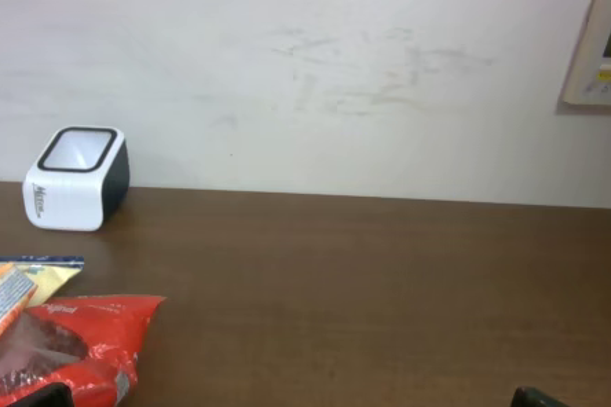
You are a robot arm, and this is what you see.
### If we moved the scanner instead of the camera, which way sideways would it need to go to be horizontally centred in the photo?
right

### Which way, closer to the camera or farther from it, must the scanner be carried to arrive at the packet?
closer

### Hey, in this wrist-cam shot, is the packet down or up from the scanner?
down

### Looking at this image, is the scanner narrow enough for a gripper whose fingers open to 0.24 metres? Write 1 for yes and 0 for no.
1

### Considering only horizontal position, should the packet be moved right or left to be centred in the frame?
right

